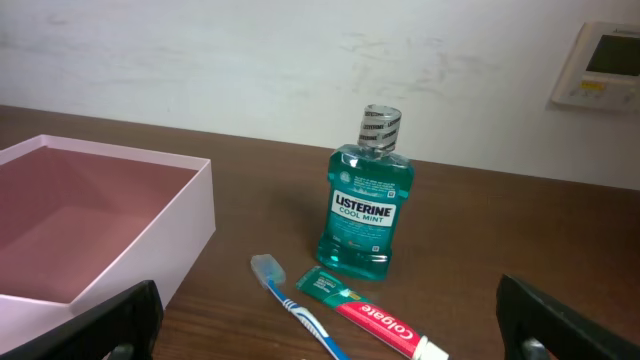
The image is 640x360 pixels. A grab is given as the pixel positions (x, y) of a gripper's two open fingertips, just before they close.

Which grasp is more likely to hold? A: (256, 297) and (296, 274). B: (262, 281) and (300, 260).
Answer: A

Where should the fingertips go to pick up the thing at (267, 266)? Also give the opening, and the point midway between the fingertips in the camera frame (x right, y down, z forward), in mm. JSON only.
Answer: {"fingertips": [[253, 294], [295, 276]], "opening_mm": 46, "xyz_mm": [-40, 104, 317]}

